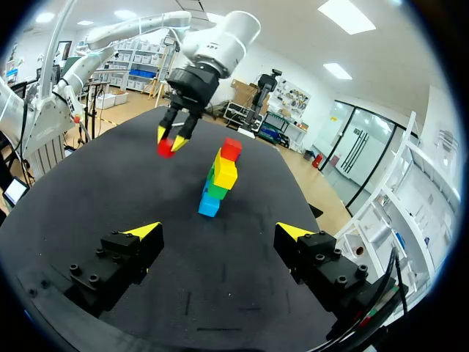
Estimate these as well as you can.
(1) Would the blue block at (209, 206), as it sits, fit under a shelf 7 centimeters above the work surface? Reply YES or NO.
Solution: YES
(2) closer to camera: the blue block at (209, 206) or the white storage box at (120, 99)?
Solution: the blue block
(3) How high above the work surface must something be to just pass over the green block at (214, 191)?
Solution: 5.3 centimeters
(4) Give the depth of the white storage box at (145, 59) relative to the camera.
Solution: 316.4 centimeters
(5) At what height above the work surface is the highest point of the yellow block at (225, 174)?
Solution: 9.0 centimeters
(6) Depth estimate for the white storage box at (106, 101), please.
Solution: 202.8 centimeters
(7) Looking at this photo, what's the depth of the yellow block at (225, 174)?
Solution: 24.7 centimeters
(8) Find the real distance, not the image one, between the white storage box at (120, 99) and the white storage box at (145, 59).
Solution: 186.5 centimeters
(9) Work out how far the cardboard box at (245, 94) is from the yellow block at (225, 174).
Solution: 409.6 centimeters
